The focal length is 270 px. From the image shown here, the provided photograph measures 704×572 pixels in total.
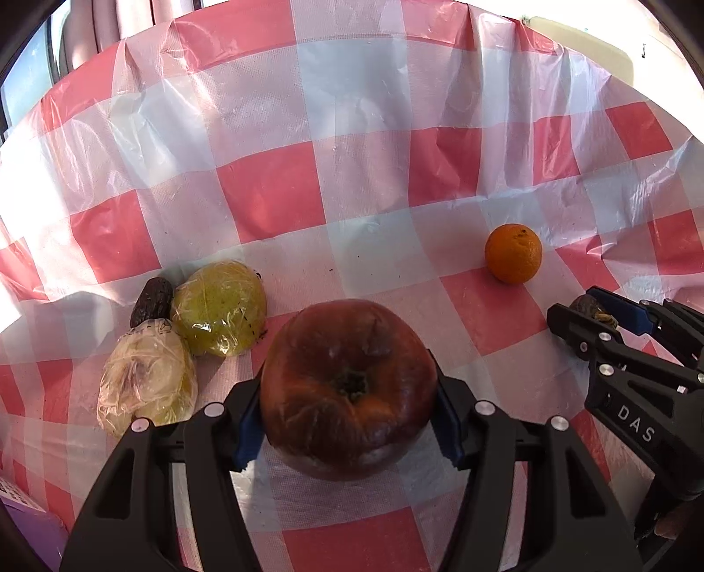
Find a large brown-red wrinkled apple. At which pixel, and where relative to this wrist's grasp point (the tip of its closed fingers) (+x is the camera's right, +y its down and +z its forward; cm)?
(348, 387), offset (0.0, -0.9, -6.1)

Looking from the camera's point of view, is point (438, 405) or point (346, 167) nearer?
point (438, 405)

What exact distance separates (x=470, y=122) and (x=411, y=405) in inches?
6.48

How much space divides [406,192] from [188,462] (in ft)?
0.578

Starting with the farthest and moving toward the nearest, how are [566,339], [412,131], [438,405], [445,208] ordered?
[445,208] > [412,131] > [566,339] > [438,405]

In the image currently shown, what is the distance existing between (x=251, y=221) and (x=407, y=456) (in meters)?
0.150

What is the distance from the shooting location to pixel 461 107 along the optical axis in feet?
0.424

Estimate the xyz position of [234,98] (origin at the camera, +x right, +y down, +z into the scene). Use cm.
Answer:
(-5.7, -9.4, 9.9)

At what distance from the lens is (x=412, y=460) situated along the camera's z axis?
9.9cm

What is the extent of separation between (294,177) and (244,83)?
0.062m

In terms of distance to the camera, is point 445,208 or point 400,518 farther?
point 445,208

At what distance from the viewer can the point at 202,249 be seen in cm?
14.7

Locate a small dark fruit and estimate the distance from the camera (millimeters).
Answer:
(153, 302), 122 millimeters

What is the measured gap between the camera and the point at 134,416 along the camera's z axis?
0.078 metres

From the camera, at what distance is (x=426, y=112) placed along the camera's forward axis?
13.0 centimetres

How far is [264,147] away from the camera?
0.124 meters

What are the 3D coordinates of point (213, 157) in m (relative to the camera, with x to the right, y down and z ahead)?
(-0.072, -0.069, 0.116)

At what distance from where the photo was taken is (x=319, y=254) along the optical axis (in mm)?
169

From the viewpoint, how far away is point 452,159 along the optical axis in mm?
154
